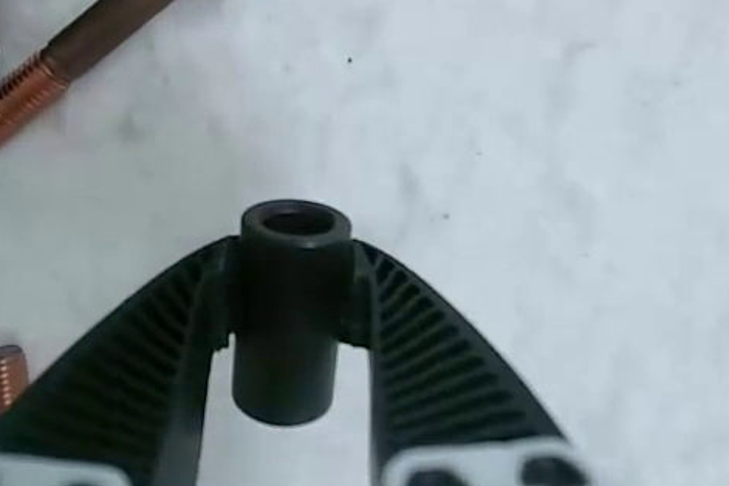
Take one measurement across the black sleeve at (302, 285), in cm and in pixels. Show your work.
True span ≈ 4.0 cm
Opposite edges: (296, 425), (306, 201)
Span in the image = √((306 - 296)² + (425 - 201)²) = 224 px
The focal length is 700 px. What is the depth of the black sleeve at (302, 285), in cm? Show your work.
Depth = focal length · true span / span in the image = 700 · 4.0 / 224 = 12.5 cm
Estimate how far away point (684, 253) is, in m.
0.153
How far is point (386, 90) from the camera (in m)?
0.153
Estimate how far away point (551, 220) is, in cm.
15.3
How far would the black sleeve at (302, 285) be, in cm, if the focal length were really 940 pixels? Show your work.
Depth = focal length · true span / span in the image = 940 · 4.0 / 224 = 16.8 cm
